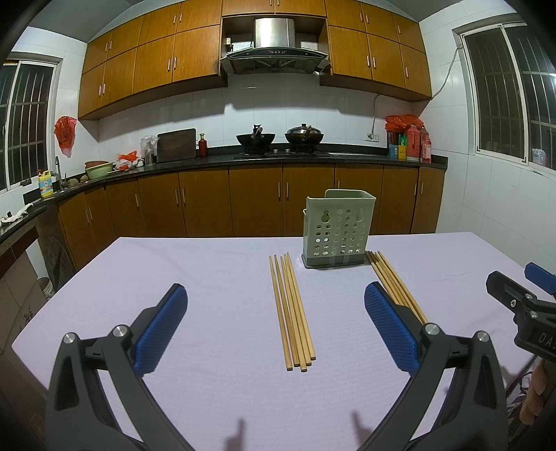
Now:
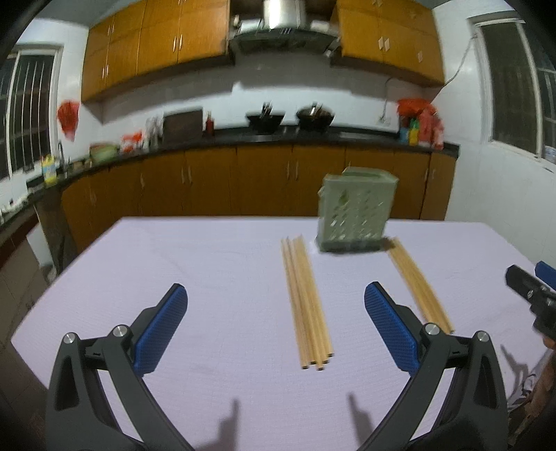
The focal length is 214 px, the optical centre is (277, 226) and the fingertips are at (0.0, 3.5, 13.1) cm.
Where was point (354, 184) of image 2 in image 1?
[335, 203]
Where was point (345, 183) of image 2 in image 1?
[326, 201]
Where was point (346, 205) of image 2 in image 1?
[328, 223]
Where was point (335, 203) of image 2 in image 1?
[318, 221]
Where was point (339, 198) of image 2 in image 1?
[321, 217]
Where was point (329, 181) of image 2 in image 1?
[311, 200]
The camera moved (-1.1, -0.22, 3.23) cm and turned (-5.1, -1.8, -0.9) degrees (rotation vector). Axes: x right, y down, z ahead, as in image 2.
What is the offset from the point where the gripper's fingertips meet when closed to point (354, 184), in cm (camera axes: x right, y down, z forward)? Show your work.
Same point in image 1: (335, 203)
Lens distortion: too large to triangulate
Estimated depth ≈ 33.5 cm
Right of the camera ≈ 12.9 cm
Down from the camera ≈ -7.1 cm
From the fingertips = (right, down, depth) - fingertips = (12.9, -7.1, 33.5) - (0.0, 3.5, 13.1) = (12.9, -10.6, 20.4) cm
Would the fingertips close on that exact spot? no
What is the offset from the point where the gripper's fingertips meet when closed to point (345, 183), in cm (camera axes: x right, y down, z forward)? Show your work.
Same point in image 1: (326, 201)
Lens distortion: too large to triangulate
Estimated depth ≈ 33.4 cm
Right of the camera ≈ 11.2 cm
Down from the camera ≈ -7.2 cm
From the fingertips = (right, down, depth) - fingertips = (11.2, -7.2, 33.4) - (0.0, 3.5, 13.1) = (11.2, -10.7, 20.3) cm
Would the fingertips close on that exact spot? no
